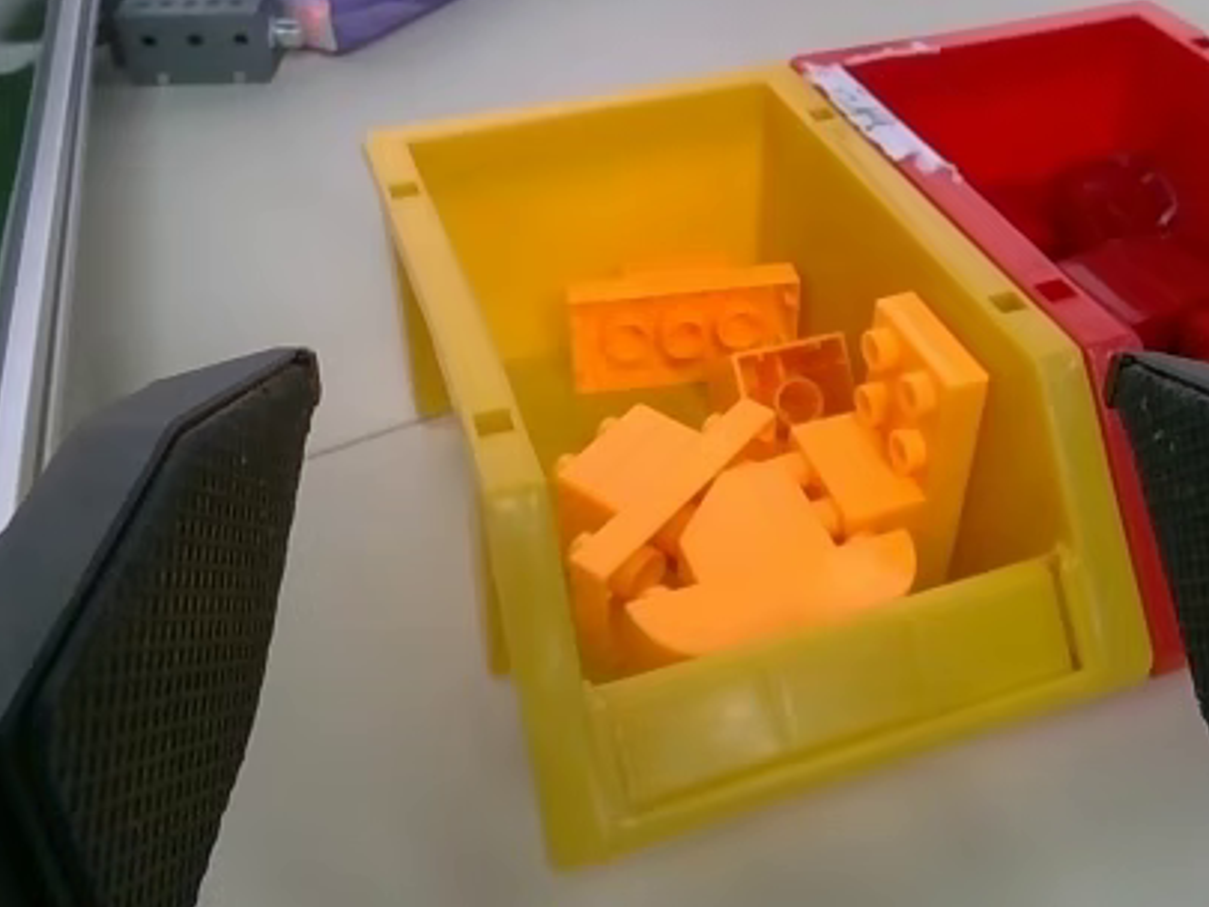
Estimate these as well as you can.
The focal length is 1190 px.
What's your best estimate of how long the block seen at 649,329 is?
roughly 6.3 cm
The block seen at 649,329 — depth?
roughly 32.5 cm
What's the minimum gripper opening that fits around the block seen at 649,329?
roughly 3.1 cm
